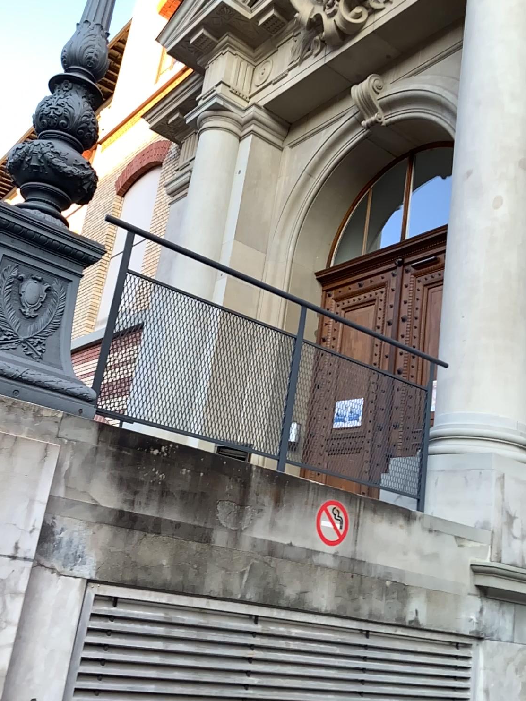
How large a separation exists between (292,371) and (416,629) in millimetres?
1421

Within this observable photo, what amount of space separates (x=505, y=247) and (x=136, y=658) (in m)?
3.46

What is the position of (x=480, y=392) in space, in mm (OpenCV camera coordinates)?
(1368, 264, 4722)

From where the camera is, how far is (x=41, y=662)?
8.37 feet

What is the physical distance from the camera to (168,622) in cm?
292

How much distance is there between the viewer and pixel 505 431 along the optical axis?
15.1ft

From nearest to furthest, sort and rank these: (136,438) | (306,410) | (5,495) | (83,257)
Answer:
(5,495) → (136,438) → (83,257) → (306,410)

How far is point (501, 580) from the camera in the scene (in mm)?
4111

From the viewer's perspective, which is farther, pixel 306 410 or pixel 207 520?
pixel 306 410

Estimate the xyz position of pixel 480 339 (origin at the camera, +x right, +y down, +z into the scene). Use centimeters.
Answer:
(141, -7, 484)

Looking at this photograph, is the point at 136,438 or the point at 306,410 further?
the point at 306,410

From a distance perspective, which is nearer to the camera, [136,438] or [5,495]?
[5,495]

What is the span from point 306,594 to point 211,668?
0.54 meters

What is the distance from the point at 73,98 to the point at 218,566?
208 centimetres

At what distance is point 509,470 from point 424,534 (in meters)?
0.86

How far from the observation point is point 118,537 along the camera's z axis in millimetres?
2806

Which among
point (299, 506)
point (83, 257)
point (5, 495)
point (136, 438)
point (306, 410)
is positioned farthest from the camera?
point (306, 410)

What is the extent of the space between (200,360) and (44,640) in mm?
1474

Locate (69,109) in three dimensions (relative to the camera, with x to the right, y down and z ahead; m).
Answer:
(-0.84, -1.04, 3.24)

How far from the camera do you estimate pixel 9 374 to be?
273 cm

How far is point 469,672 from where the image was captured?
154 inches

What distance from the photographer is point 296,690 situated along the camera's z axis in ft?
10.6

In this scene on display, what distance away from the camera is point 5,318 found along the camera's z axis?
9.50ft
